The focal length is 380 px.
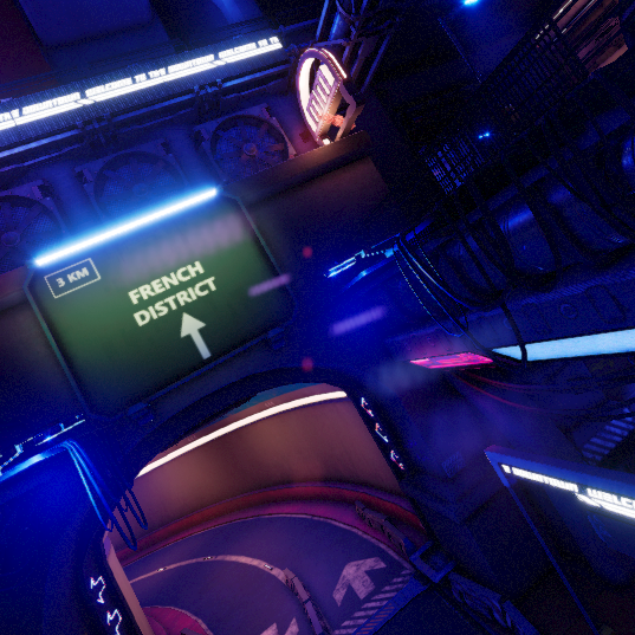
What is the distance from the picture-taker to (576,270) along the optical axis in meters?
7.90

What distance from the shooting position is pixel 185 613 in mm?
26669

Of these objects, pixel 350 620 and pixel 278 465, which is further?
pixel 278 465

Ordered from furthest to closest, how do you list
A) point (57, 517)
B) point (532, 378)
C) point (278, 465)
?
1. point (278, 465)
2. point (532, 378)
3. point (57, 517)

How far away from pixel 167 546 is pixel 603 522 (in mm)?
46193

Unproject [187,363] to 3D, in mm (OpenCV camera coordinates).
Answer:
(-4388, 1526, 12706)

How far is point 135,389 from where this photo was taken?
40.0ft

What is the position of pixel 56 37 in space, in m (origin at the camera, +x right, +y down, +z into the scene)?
(-16.87, -18.11, 23.14)

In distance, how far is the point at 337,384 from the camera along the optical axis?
19341 millimetres

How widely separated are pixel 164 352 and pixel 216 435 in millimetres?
30839

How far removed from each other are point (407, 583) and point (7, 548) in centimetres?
1599

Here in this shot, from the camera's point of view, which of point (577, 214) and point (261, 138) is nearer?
point (577, 214)

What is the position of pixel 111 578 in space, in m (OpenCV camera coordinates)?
(-8.38, 10.58, 15.68)

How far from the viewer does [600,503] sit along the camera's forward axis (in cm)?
730

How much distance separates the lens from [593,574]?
1374 centimetres

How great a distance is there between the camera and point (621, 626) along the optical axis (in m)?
11.8

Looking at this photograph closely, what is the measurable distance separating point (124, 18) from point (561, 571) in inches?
1403

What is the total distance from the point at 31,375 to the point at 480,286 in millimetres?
13812

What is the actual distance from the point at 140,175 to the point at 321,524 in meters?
25.6

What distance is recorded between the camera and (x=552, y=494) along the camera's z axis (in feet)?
43.7

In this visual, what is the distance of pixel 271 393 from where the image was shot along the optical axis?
3002 centimetres

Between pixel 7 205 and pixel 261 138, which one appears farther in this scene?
pixel 261 138

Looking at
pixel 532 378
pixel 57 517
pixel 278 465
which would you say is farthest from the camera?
pixel 278 465
